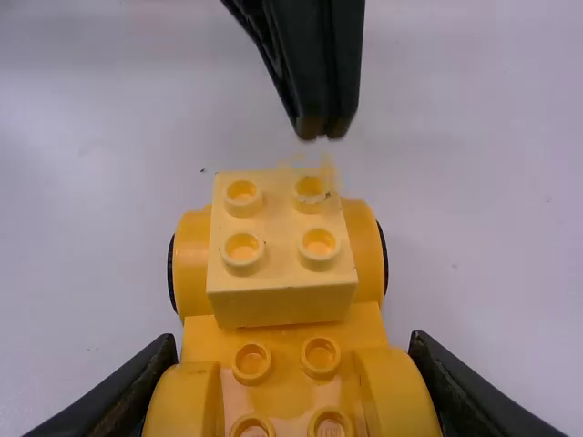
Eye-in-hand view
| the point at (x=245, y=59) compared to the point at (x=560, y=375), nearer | point at (x=560, y=375) |
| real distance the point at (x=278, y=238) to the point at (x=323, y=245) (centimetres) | 1.0 |
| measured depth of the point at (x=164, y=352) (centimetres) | 8.3 |
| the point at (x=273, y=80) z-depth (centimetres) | 8.0 |
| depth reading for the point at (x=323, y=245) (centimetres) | 8.1 |
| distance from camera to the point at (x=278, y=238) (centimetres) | 8.2 |
